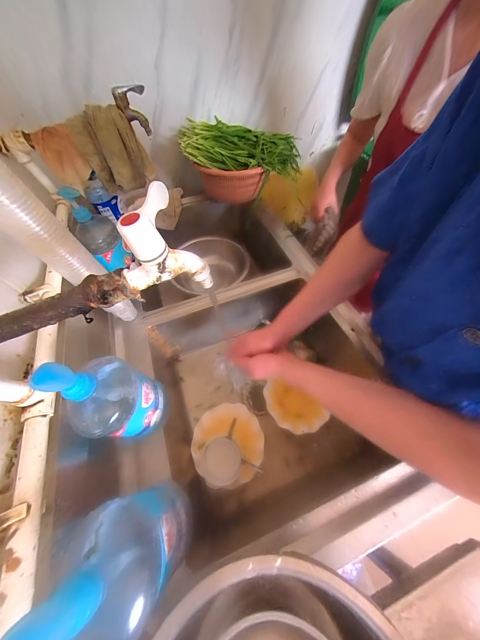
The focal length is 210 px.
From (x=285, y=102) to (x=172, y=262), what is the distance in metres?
1.147

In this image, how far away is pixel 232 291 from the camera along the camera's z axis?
2.121ft

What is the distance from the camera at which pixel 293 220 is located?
1306 millimetres

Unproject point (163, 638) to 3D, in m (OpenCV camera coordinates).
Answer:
(-0.082, 0.338, 0.221)

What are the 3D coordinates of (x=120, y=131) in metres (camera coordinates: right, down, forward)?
(-0.273, -0.432, 0.475)

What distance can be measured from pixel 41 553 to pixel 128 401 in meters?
0.188

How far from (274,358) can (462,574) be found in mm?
430

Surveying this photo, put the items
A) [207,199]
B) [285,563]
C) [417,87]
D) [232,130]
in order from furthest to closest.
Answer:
[207,199] → [232,130] → [417,87] → [285,563]

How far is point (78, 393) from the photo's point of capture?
0.903ft

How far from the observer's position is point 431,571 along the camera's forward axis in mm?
338

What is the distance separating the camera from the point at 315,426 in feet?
2.064

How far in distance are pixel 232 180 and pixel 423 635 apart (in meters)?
1.098

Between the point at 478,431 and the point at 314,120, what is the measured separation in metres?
1.344

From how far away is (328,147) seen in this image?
1.109m

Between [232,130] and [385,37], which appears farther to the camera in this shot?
[232,130]

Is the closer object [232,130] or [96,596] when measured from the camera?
[96,596]

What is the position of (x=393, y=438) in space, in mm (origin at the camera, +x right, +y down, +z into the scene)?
(187, 144, 253)

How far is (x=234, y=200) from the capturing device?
0.870 metres

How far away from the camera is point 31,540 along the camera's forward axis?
0.732 ft

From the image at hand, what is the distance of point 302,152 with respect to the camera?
1072 millimetres

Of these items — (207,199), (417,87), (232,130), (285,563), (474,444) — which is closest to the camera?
(474,444)

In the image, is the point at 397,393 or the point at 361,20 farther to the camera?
the point at 361,20

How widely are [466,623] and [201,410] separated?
61.4 cm
